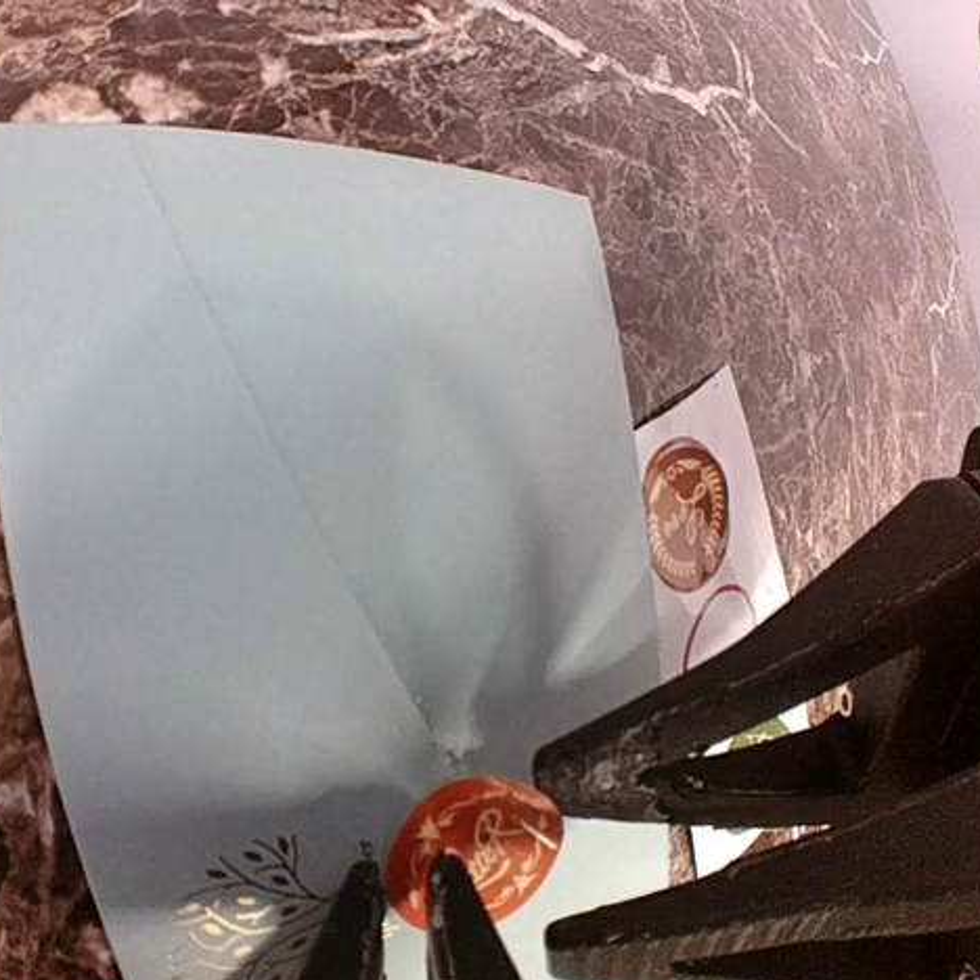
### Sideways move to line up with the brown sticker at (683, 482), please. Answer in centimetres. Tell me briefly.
Looks like 6.0 cm to the right.

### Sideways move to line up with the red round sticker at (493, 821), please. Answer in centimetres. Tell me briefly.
Looks like 1.3 cm to the right.

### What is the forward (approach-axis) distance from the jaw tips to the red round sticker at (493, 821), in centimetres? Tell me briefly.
Still 0.9 cm.

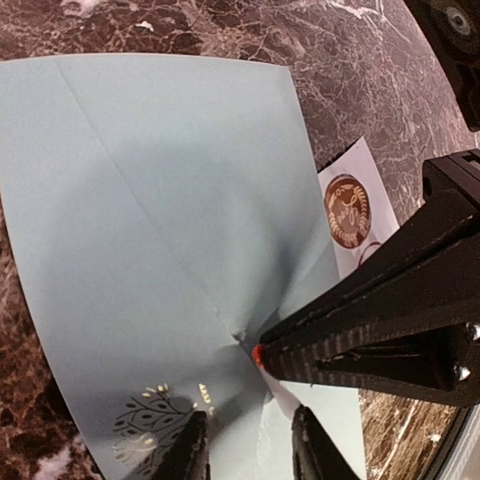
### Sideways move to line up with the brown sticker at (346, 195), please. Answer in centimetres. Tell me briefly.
Looks like 4.3 cm to the right.

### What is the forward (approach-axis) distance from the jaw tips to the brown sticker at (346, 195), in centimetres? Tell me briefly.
Still 8.0 cm.

